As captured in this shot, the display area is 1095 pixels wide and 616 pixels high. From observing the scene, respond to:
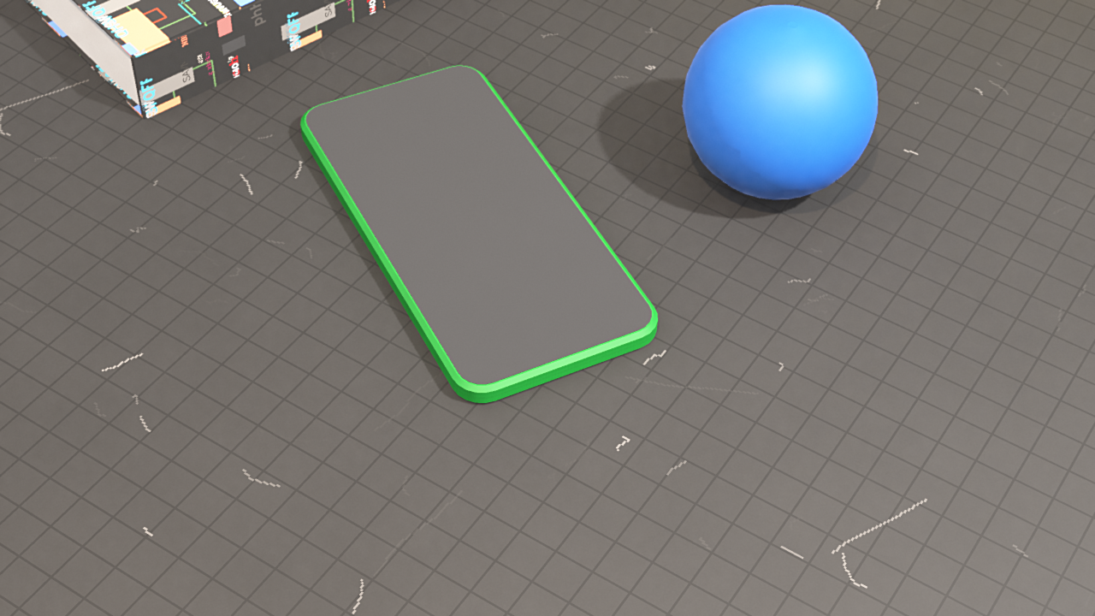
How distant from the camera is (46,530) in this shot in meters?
0.494

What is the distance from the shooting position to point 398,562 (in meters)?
0.491

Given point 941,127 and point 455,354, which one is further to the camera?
point 941,127

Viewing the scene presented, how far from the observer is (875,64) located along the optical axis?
65.3 cm

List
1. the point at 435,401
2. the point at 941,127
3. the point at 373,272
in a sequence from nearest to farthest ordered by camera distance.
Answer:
the point at 435,401 → the point at 373,272 → the point at 941,127

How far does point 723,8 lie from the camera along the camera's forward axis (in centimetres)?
67.4

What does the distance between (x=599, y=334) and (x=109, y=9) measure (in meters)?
0.223

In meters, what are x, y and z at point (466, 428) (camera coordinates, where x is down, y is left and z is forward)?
(0.037, 0.025, 0.525)

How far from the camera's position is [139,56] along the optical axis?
599 mm

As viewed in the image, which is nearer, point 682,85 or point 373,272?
point 373,272

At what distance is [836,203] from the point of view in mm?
600

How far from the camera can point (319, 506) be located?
50.3cm

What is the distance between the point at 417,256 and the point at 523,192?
4.7 centimetres

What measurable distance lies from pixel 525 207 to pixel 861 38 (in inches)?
6.71

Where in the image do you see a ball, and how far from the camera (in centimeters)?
(780, 102), 55.2 centimeters

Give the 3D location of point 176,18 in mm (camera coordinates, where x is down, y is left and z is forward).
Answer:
(-105, 134, 612)

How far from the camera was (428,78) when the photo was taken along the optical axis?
2.056 feet

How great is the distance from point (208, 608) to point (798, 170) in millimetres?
238
